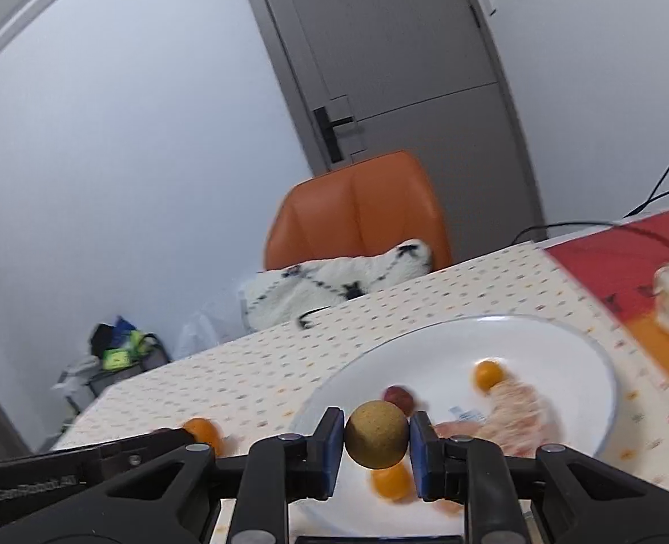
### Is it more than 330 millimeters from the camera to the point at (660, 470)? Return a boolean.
False

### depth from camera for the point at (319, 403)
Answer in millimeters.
About 304 millimeters.

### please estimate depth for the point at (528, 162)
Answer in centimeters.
About 166.2 centimeters.

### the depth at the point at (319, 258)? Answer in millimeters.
About 1075 millimeters.

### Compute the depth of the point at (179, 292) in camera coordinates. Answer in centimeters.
About 195.1 centimeters.

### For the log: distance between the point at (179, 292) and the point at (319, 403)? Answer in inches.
About 71.0 inches.

